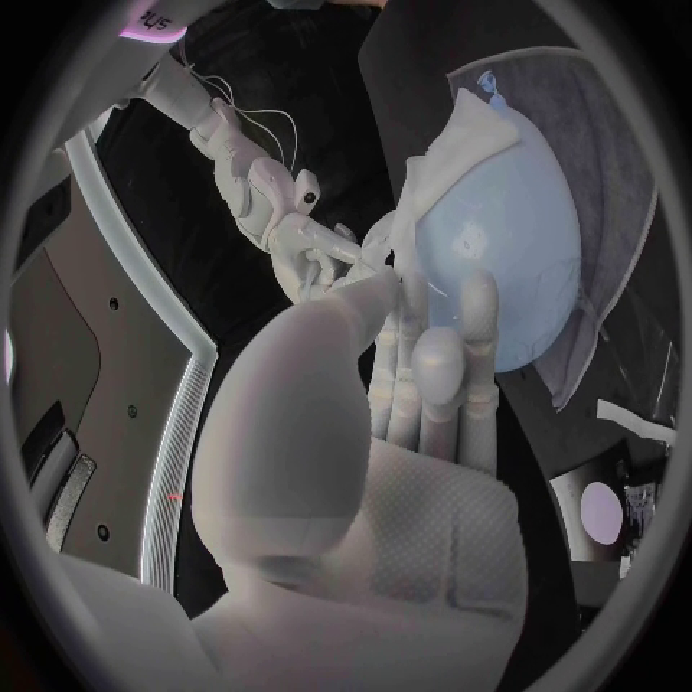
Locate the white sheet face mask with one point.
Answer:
(449, 160)

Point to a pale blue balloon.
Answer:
[506, 260]

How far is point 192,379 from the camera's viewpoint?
124.8cm

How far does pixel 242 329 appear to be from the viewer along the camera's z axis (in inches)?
56.19

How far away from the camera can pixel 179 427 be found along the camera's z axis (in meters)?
1.058

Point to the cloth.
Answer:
(611,173)
